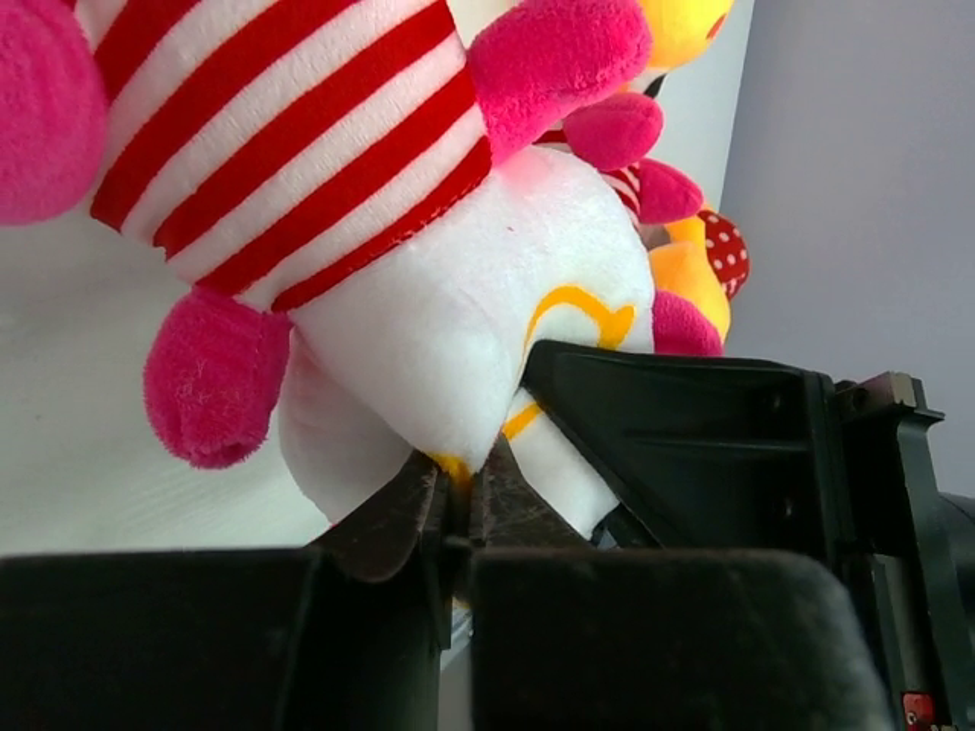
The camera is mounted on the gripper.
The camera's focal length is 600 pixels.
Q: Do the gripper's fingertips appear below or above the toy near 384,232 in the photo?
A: Below.
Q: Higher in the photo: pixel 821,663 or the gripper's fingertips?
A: The gripper's fingertips.
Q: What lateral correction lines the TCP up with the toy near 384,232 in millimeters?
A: Left: 14 millimetres.
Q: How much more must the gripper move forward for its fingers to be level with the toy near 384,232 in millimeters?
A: About 7 millimetres.
